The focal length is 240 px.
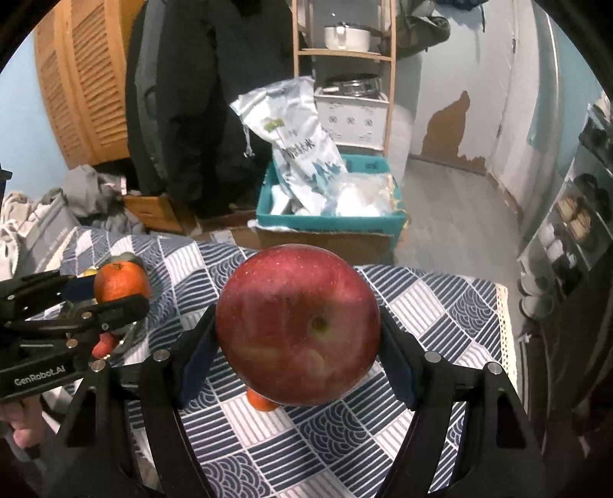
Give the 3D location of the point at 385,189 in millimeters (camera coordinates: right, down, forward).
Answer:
(191, -125, 471)

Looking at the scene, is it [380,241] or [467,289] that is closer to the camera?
[467,289]

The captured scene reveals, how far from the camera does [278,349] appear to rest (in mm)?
79

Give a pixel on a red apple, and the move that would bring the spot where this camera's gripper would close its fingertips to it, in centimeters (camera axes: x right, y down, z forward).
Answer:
(297, 325), offset (-0.1, -0.9, -4.8)

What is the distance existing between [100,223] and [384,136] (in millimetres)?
1162

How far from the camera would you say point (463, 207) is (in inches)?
42.27

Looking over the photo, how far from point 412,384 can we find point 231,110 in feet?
2.12

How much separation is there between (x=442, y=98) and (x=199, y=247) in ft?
5.16

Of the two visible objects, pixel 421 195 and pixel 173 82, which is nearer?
pixel 173 82

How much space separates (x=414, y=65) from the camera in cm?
65.4

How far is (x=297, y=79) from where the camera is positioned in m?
0.48

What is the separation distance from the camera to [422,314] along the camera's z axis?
331 mm

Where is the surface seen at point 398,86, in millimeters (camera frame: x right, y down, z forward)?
(421, -665, 744)

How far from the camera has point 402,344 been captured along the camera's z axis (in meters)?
0.08

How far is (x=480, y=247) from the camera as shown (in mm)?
885

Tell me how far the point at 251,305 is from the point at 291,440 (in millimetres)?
267

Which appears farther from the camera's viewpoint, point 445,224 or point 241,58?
point 445,224

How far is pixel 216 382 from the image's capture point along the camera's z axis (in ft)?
0.93
